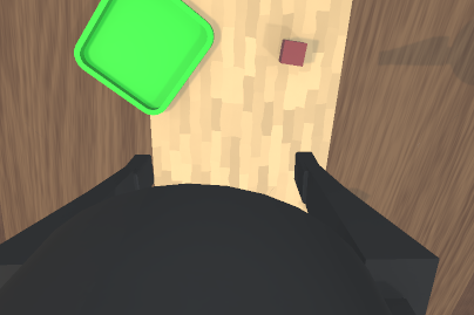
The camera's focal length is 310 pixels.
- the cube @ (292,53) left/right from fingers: Right: 8 centimeters.
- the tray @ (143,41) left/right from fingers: Left: 13 centimeters.
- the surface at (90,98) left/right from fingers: Left: 21 centimeters.
